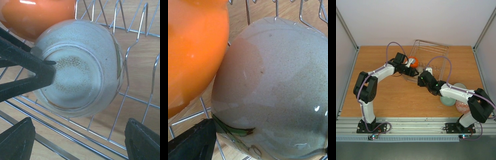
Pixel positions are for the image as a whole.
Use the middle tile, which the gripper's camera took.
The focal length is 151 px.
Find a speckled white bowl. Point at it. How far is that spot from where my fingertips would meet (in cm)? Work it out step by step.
Where the fingertips would meet: at (269, 127), depth ≈ 9.5 cm
Speckled white bowl: at (281, 87), depth ≈ 7.6 cm
Ahead = object depth - fingertip depth = 7.6 - 9.5 = -1.9 cm
Right of the fingertips ≈ 0.6 cm
Down from the fingertips ≈ -2.7 cm
Total distance = √(ahead² + right² + down²) = √((-1.9)² + 0.6² + (-2.7)²) = 3.4 cm
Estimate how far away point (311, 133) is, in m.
0.08
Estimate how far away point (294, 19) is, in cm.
25.0
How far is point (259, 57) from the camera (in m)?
0.08
